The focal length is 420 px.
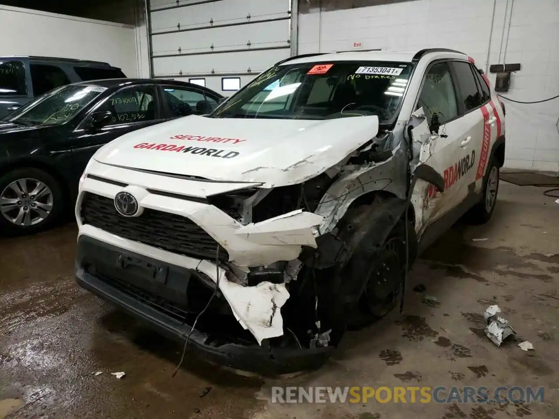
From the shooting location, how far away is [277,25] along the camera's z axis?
28.8 ft

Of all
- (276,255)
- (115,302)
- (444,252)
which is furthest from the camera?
(444,252)

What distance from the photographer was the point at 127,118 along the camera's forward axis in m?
4.71

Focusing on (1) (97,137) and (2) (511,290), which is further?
(1) (97,137)

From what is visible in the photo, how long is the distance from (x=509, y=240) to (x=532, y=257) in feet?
1.32

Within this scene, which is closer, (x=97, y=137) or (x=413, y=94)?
(x=413, y=94)

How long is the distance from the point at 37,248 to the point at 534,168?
729cm

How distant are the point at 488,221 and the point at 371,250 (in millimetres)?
3111

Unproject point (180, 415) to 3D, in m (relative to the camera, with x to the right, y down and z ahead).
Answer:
(-0.44, 0.92, 1.87)

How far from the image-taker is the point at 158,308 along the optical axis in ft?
6.79

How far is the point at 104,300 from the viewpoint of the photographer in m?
2.23

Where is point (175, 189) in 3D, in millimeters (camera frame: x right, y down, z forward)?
(-457, -87, 1849)

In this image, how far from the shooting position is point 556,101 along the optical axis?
6621 millimetres

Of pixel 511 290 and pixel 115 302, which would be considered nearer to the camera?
pixel 115 302

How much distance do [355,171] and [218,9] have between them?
29.1 ft

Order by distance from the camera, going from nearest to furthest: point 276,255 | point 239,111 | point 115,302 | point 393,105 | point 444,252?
point 276,255, point 115,302, point 393,105, point 239,111, point 444,252

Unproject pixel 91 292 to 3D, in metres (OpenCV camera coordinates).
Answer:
(-1.02, 0.45, 2.29)

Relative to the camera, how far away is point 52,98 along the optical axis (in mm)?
4727

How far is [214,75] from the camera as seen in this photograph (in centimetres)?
994

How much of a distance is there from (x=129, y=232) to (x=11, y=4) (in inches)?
537

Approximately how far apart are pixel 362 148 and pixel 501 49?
5.98m

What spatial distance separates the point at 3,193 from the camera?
3.88 m

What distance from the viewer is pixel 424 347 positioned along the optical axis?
2375 mm
